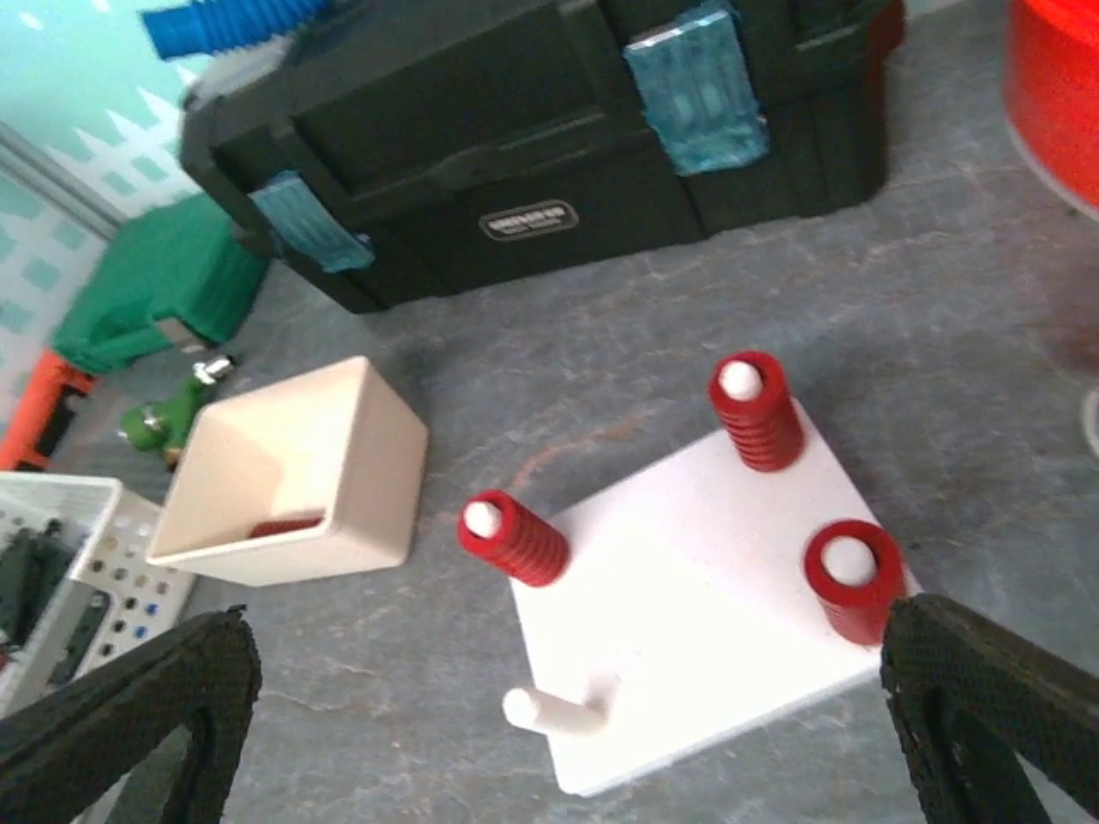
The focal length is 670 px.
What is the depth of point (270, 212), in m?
0.41
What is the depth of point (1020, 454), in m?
0.26
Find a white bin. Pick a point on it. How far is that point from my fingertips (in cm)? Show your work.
Where the fingertips would meet: pixel (551, 639), depth ≈ 9.6 cm
White bin: pixel (311, 421), depth ≈ 43.5 cm
Forward = object depth - fingertip depth = 43.5 - 9.6 = 33.9 cm
Right of the fingertips ≈ -15.3 cm
Down from the fingertips ≈ -2.5 cm
Distance = √(forward² + right² + down²) = √(33.9² + (-15.3)² + (-2.5)²) = 37.3 cm
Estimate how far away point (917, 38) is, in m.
0.39
